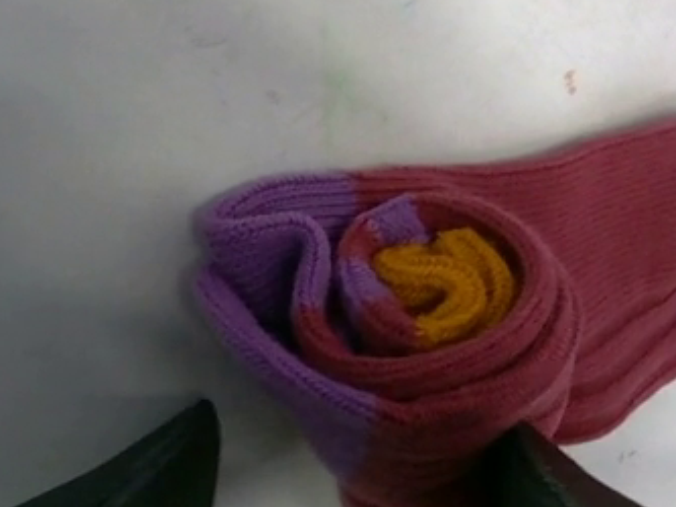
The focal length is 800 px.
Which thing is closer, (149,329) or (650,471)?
(149,329)

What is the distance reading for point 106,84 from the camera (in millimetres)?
121

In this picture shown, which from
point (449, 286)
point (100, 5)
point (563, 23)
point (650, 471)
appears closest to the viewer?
point (100, 5)

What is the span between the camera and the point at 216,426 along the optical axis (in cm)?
14.8

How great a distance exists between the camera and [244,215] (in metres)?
0.136

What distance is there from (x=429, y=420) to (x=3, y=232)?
2.74 inches

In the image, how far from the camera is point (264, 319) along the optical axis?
13.7 cm

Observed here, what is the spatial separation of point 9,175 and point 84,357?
0.033 meters

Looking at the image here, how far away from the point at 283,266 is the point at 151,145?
0.094 feet

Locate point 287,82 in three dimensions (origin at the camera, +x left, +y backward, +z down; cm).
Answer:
(0.8, -13.8, -2.9)

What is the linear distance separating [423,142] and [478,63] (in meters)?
0.020

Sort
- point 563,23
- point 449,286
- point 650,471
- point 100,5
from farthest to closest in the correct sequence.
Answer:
1. point 650,471
2. point 563,23
3. point 449,286
4. point 100,5

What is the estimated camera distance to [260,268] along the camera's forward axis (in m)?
0.134

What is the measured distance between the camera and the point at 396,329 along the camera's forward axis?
129 millimetres

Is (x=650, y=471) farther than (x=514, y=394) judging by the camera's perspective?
Yes

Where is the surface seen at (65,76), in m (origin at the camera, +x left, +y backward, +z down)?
(0.038, -0.117, -0.025)

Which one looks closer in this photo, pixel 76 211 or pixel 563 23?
pixel 76 211

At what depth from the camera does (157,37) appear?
12.3cm

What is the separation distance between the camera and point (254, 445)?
0.529ft

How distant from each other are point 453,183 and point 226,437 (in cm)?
6.8

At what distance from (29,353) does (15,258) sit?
16 millimetres

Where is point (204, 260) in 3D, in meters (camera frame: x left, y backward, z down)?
(0.023, -0.140, 0.002)

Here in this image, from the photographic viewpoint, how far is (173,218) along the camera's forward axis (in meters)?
0.134
